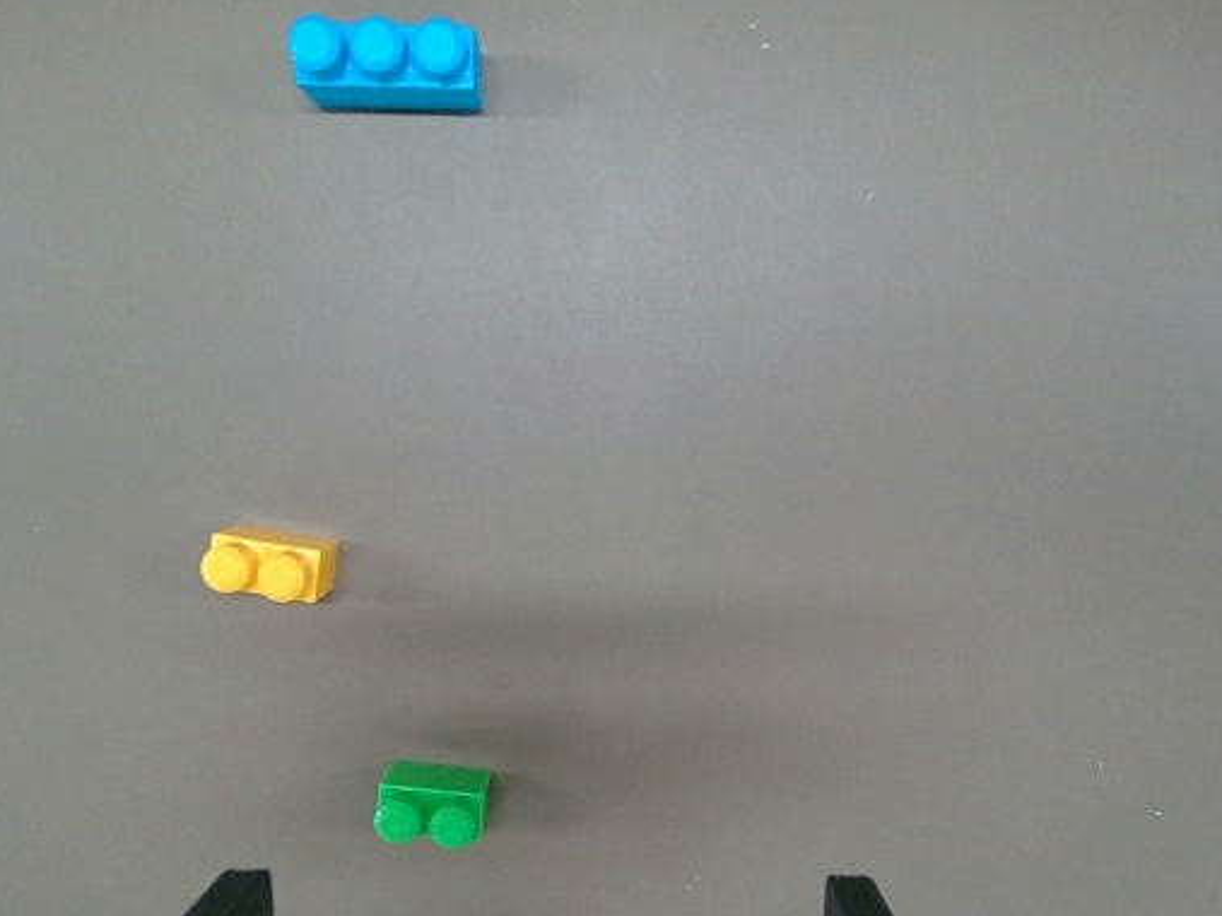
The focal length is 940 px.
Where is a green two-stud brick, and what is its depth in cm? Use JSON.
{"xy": [430, 799], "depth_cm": 54.7}
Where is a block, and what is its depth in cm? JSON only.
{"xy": [372, 63], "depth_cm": 47.4}
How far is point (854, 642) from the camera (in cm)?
58.1
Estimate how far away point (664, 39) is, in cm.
52.2
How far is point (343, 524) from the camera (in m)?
0.563
